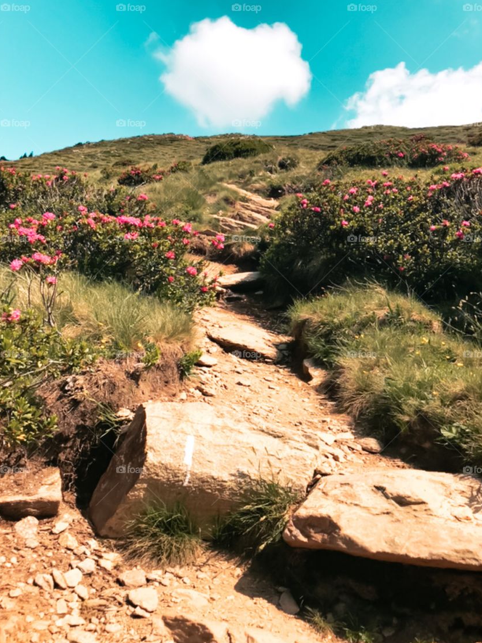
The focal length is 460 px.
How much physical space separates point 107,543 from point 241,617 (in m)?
1.14

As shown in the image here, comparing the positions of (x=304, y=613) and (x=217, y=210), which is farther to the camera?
(x=217, y=210)

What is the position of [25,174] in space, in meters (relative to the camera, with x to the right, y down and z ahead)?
(-4.84, -3.30, 10.37)

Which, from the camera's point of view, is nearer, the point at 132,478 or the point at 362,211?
the point at 132,478

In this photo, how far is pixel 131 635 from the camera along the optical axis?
2.67 metres

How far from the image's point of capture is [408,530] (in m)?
2.87

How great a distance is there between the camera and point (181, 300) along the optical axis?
603 centimetres

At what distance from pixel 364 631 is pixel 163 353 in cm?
287

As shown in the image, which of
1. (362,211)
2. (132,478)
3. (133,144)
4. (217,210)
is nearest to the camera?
(132,478)

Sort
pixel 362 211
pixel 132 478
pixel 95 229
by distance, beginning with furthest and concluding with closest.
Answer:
pixel 362 211 > pixel 95 229 > pixel 132 478

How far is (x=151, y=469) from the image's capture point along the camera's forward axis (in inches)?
131

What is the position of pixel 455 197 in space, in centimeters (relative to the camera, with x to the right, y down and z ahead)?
(363, -210, 791)

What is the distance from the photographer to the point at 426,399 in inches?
161

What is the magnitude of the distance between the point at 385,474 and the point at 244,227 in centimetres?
858

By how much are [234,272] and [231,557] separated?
278 inches

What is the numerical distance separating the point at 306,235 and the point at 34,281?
4.86m

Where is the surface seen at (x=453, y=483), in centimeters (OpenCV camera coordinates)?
(145, 110, 319)

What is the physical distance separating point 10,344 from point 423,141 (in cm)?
2029

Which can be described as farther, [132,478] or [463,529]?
[132,478]

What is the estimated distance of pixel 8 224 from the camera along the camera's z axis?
659 cm

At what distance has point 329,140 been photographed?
130ft

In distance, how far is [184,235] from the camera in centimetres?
682

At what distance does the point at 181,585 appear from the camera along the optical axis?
304cm
